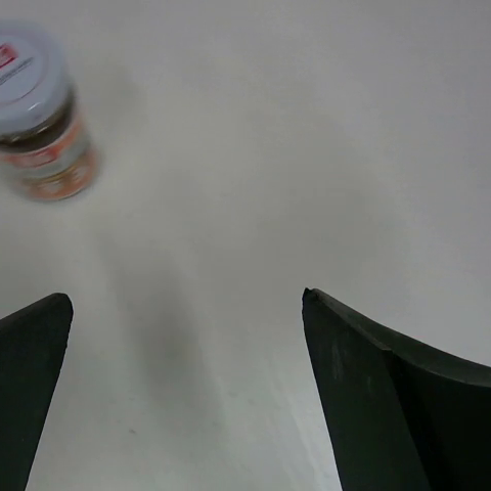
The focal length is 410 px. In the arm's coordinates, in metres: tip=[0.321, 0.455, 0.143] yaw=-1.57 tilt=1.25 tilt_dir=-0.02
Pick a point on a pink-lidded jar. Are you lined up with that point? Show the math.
Pink-lidded jar: at (4, 82)
Spot straight below the gripper: (179, 345)
Error right in the image ~ -0.088 m
Error up in the image ~ 0.109 m
Image right, in the arm's axes = (cos(yaw), sin(yaw)) = (cos(-1.57), sin(-1.57)) = (0.001, -1.000)
Image up, in the arm's axes = (-sin(yaw), cos(yaw)) = (1.000, 0.001)
Move = error right * image right + error up * image up = -0.088 * (0.001, -1.000) + 0.109 * (1.000, 0.001) = (0.109, 0.088) m
New position = tip + move = (0.321, 0.455) + (0.109, 0.088) = (0.430, 0.543) m
Distance to move = sqrt(0.109**2 + 0.088**2) = 0.140 m
Lined up (within 0.02 m)? 0.140 >= 0.02, so no
